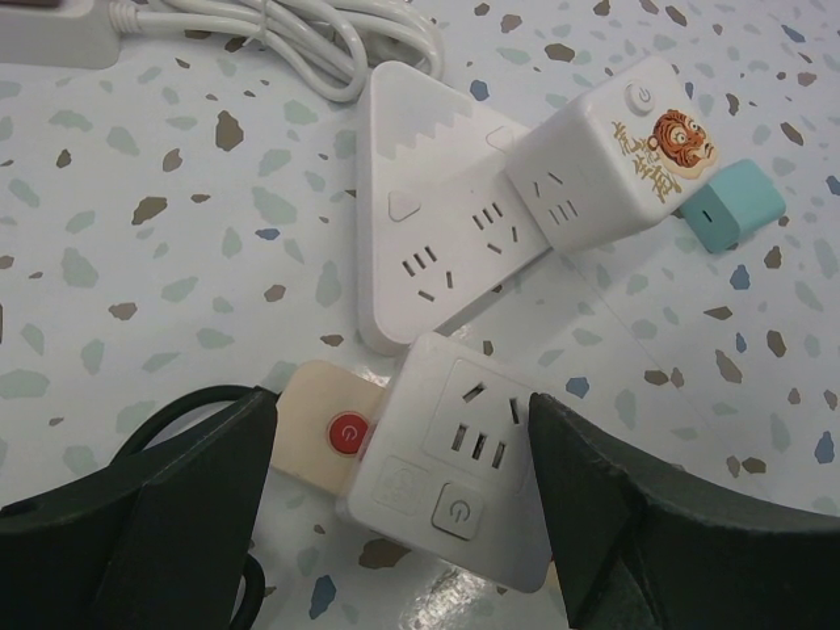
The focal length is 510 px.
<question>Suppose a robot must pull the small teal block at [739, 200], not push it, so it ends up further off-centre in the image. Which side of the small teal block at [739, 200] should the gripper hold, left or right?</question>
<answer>Right.</answer>
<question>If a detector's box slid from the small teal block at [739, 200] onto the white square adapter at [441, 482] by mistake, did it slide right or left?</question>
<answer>Left.</answer>
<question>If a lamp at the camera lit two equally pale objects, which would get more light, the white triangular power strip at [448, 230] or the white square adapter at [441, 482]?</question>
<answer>The white square adapter.</answer>
